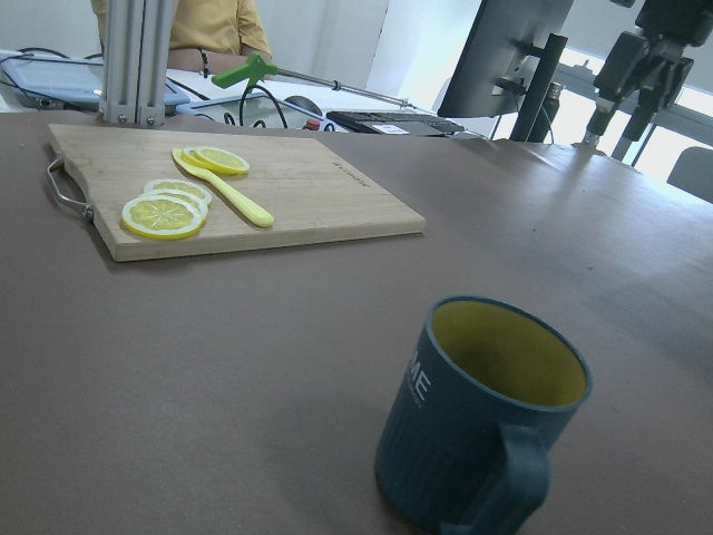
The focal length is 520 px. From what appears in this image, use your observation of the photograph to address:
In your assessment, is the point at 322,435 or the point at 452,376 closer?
the point at 452,376

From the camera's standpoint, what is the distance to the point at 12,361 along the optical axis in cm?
27.9

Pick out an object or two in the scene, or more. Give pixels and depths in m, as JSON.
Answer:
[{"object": "cup", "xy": [479, 417], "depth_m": 0.215}]

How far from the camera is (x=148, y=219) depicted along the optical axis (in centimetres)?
39.8

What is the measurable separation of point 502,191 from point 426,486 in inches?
25.63

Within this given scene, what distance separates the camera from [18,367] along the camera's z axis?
27.7cm

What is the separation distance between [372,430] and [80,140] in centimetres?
40.8

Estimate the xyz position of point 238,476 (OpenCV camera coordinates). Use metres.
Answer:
(-0.058, 0.102, 0.256)

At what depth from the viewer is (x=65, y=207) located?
1.402ft

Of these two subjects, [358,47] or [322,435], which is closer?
[322,435]

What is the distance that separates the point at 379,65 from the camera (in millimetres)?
2471

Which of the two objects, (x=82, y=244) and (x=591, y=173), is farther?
(x=591, y=173)

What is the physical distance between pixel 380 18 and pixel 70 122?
207.0 cm

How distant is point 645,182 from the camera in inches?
47.50

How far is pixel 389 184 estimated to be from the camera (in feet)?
2.292

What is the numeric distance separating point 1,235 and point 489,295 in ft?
1.336

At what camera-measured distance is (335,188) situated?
0.582 metres

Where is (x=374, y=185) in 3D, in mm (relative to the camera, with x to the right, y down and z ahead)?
(21, -103, 627)
